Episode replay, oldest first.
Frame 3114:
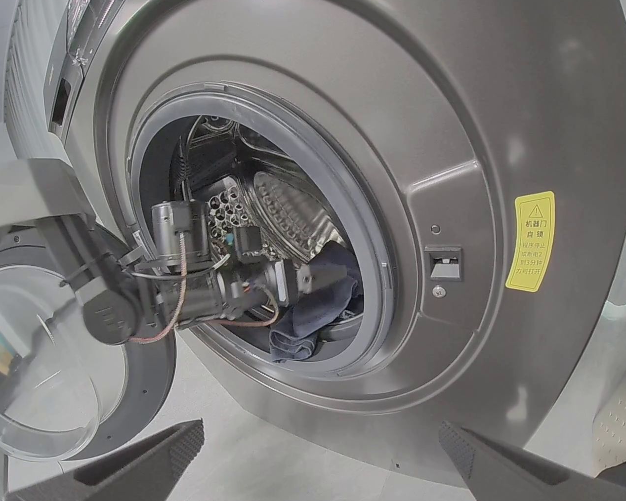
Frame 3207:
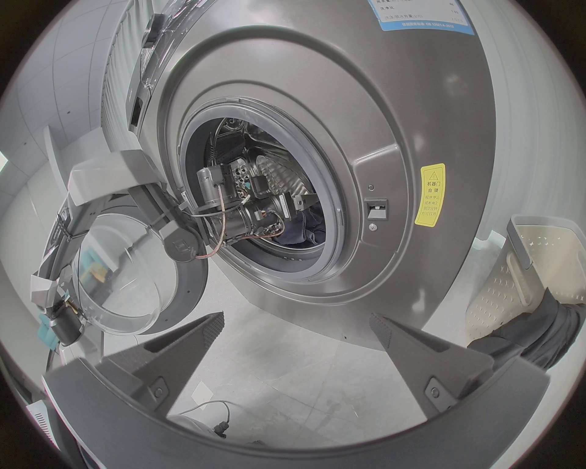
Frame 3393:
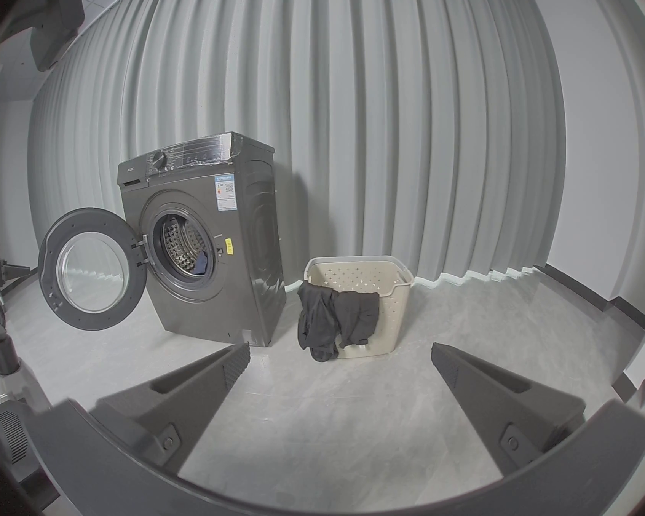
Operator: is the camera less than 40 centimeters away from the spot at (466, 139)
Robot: No
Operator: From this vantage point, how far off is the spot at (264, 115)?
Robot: Roughly 91.2 centimeters
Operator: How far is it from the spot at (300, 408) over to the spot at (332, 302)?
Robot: Roughly 38.7 centimeters
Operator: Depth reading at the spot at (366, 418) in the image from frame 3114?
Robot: Roughly 28.0 centimeters
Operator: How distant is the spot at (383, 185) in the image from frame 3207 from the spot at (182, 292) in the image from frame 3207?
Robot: Roughly 49.8 centimeters
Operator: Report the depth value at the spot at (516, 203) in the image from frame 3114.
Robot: Roughly 10.2 centimeters
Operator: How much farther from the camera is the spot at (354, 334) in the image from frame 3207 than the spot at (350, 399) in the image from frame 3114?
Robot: 6.6 centimeters
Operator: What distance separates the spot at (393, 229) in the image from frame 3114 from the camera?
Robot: Roughly 15.2 centimeters
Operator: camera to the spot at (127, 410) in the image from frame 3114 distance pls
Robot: Roughly 32.7 centimeters
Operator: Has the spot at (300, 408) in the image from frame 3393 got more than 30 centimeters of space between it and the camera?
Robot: Yes
